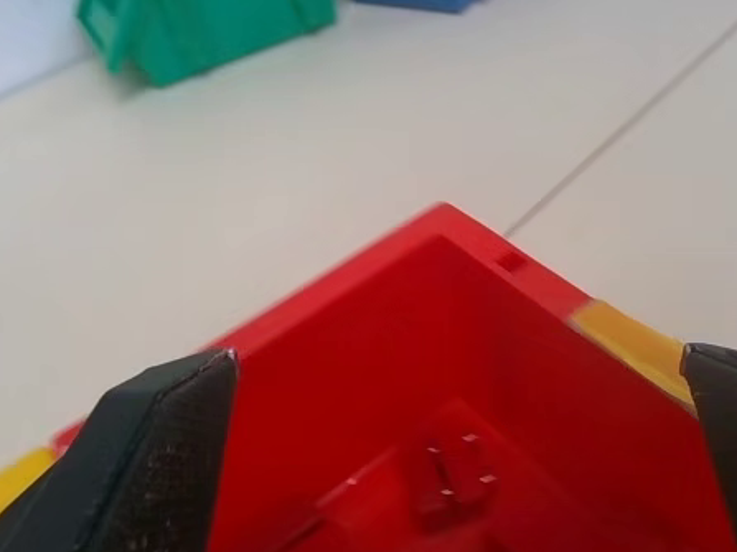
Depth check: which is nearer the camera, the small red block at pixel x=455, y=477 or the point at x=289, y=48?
the small red block at pixel x=455, y=477
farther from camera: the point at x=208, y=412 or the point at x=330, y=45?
the point at x=330, y=45
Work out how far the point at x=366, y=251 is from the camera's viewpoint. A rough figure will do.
7 inches
